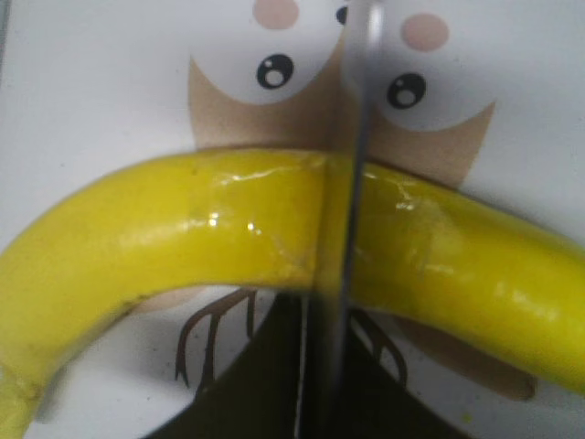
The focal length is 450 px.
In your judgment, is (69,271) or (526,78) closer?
(69,271)

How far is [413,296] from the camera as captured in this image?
91 millimetres

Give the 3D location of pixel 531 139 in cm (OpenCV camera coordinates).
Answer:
(6.1, -1.7, 11.7)

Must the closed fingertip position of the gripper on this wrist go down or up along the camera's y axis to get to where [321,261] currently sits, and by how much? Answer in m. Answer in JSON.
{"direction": "up", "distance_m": 0.021}

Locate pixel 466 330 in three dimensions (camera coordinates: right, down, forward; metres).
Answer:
(0.035, 0.026, 0.093)

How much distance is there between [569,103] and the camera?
116mm

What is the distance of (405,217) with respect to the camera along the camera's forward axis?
9.0 centimetres

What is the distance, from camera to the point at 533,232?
0.095 m

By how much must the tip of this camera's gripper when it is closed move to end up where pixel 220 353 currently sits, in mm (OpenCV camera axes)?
(-22, 8, 3)

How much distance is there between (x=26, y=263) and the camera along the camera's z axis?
9.5 centimetres

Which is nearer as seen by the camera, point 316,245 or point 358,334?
point 316,245

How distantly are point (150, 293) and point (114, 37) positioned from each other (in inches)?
2.78

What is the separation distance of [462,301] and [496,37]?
0.070 meters

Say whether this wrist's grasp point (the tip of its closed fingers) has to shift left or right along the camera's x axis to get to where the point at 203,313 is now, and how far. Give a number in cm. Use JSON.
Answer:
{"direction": "left", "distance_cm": 2.7}

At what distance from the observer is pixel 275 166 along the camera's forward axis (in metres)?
0.089

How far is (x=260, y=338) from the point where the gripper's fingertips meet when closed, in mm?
31

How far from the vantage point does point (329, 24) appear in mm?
116

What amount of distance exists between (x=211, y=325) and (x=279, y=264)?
4.3 cm

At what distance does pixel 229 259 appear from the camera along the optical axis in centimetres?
9.0

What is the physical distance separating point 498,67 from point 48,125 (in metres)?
0.121

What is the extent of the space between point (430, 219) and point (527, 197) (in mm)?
43

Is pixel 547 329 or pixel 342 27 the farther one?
pixel 342 27

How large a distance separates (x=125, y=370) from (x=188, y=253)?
56mm

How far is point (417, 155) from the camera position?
116mm

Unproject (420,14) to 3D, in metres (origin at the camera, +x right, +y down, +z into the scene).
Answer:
(0.032, -0.049, 0.115)
